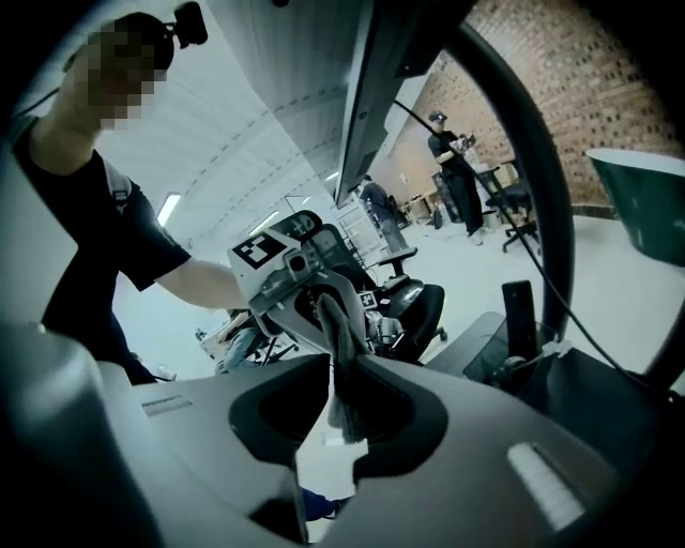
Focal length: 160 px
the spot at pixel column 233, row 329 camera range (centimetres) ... 125
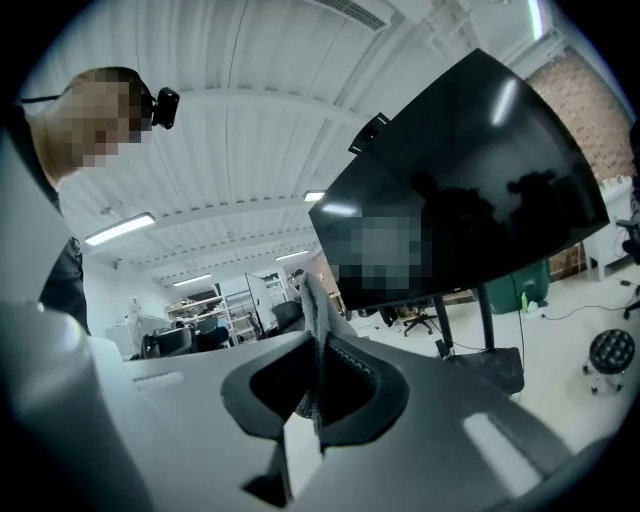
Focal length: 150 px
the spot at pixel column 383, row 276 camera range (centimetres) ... 66
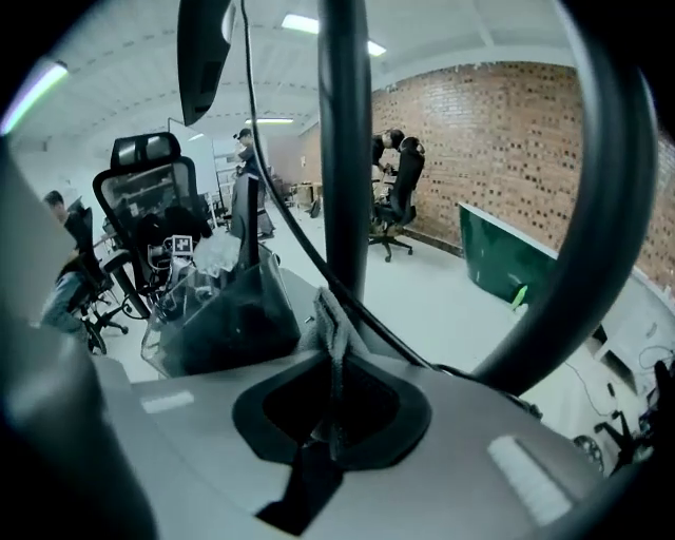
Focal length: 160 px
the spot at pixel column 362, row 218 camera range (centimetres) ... 15
